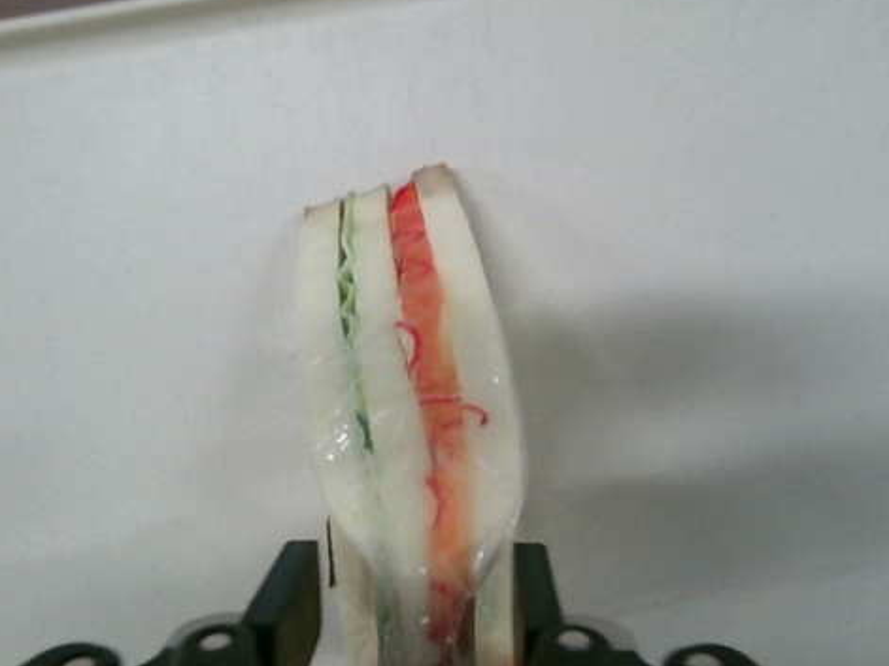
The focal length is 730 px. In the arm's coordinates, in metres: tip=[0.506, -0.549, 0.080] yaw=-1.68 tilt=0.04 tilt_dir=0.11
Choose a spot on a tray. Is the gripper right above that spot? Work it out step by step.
Tray: at (725, 125)
Where the gripper would land: (419, 578)
Error right in the image ~ 0.089 m
Error up in the image ~ 0.108 m
Image right, in the arm's axes = (cos(yaw), sin(yaw)) = (cos(-1.68), sin(-1.68)) = (-0.109, -0.994)
Image up, in the arm's axes = (-sin(yaw), cos(yaw)) = (0.994, -0.109)
Move = error right * image right + error up * image up = 0.089 * (-0.109, -0.994) + 0.108 * (0.994, -0.109) = (0.098, -0.100) m
New position = tip + move = (0.506, -0.549) + (0.098, -0.100) = (0.604, -0.649) m
Length of the move = sqrt(0.098**2 + (-0.100)**2) = 0.140 m
Lined up (within 0.02 m)? 0.140 >= 0.02, so no
